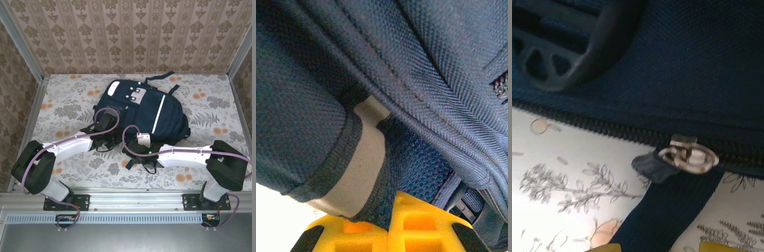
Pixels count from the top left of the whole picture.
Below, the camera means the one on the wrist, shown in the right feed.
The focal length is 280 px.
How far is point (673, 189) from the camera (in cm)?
12.2
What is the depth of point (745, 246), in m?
0.124
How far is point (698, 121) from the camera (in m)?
0.084
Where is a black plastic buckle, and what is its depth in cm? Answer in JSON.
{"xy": [561, 36], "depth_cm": 7.8}
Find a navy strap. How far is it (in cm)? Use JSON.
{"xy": [662, 214], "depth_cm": 12.2}
